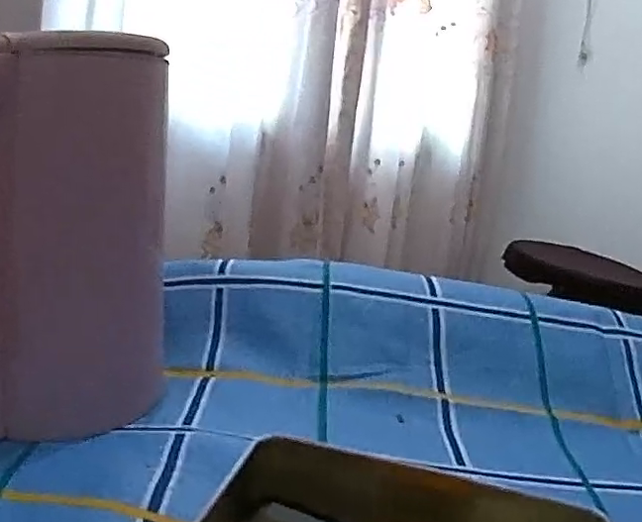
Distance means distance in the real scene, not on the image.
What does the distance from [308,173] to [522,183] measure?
58.18 inches

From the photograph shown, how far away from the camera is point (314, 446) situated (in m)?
0.234

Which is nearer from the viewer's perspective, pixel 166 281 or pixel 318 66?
pixel 166 281

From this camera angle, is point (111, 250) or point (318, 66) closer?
point (111, 250)

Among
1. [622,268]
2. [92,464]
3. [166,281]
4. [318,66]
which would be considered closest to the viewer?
[92,464]

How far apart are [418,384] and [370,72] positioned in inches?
53.25

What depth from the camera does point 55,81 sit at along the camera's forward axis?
0.859 feet

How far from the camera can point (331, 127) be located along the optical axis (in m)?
1.531

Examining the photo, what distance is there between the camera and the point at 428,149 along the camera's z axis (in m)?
2.146

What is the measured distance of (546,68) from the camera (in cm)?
247.9

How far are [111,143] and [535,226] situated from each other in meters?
2.516

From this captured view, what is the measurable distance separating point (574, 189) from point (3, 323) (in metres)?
2.566

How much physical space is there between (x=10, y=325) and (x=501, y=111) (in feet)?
7.852

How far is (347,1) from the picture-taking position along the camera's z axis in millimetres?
1414

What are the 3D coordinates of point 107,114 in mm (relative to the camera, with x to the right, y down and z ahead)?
(-103, -78, 285)

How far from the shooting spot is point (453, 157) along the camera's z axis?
2.182 m

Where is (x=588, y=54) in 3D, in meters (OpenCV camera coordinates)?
(1.142, -0.969, 2.383)

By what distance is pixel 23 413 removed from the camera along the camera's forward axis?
0.930 ft

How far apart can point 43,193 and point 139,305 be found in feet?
0.287

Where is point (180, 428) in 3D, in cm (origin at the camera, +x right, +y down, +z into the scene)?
(-7.8, 9.0, 31.8)

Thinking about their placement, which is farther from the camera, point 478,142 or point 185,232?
point 478,142

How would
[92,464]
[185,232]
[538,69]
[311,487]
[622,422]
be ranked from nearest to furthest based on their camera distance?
[311,487], [92,464], [622,422], [185,232], [538,69]

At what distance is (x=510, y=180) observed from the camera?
8.548 feet
